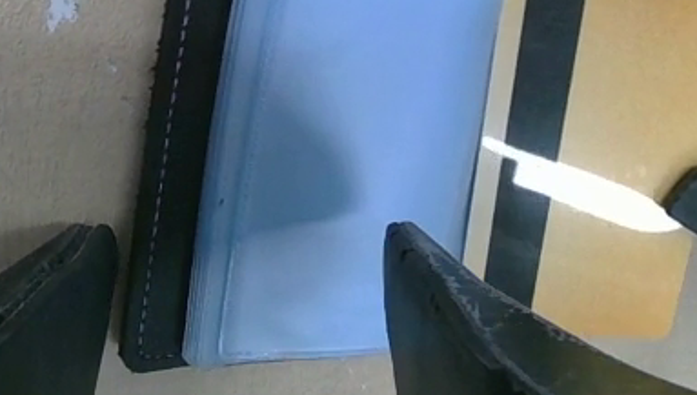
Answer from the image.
lens-to-pixel 634,350 distance (centimeters): 24.3
closest to lens, pixel 690,104 or pixel 155,122: pixel 155,122
estimated 3D distance, pixel 97,281 to pixel 690,104 (centimeters): 13.2
pixel 46,384 depth (from camera) (centimeters): 10.5
estimated depth of pixel 625,71 (centimeters): 17.2
lens-to-pixel 97,281 distance (centimeters): 13.1
range pixel 634,350 to pixel 46,384 (centimeters): 18.7
distance from camera to pixel 546,33 (centimeters): 16.7
